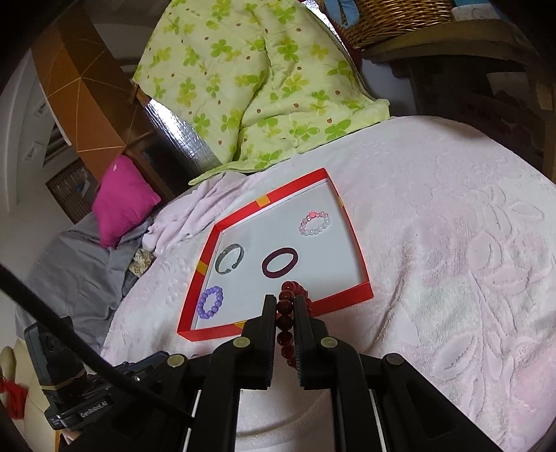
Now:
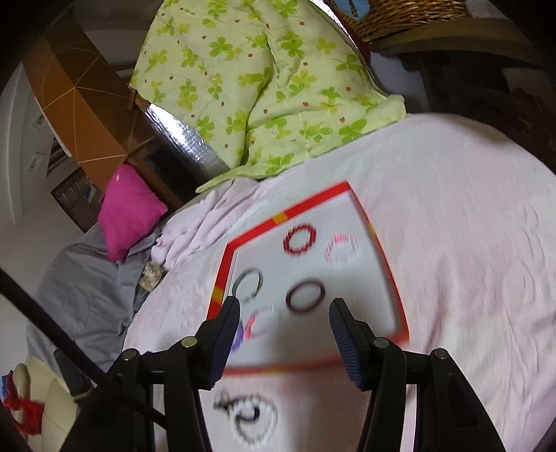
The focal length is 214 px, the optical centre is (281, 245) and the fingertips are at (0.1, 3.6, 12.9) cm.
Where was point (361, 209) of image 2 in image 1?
[335, 190]
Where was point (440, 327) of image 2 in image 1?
[404, 284]
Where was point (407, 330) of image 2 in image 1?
[370, 286]
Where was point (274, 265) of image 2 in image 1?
[254, 240]
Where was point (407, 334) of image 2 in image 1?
[371, 289]
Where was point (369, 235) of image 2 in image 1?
[340, 211]
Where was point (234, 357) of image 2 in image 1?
[212, 320]
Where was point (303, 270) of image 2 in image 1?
[279, 243]
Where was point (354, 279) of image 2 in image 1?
[324, 246]
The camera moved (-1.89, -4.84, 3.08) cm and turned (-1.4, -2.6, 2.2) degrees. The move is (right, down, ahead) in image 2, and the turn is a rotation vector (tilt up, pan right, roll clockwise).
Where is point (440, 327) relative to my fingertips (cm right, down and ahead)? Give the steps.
Same point in image 1: (404, 284)
Lens distortion: too large to triangulate
Depth by eye ≈ 14.6 cm
Right of the camera ≈ 14.7 cm
Down from the camera ≈ 7.6 cm
Offset = (right, down, depth) - fingertips = (14.7, 7.6, 14.6) - (0.1, 3.6, 12.9) = (14.6, 4.0, 1.7) cm
Between the fingers? no
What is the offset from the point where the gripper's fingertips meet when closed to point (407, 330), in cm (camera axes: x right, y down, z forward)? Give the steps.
Same point in image 1: (370, 286)
Lens distortion: too large to triangulate
Depth by eye ≈ 14.7 cm
Right of the camera ≈ 10.6 cm
Down from the camera ≈ 7.1 cm
Offset = (right, down, depth) - fingertips = (10.6, 7.1, 14.7) - (0.1, 3.6, 12.9) = (10.5, 3.5, 1.8) cm
Between the fingers? no
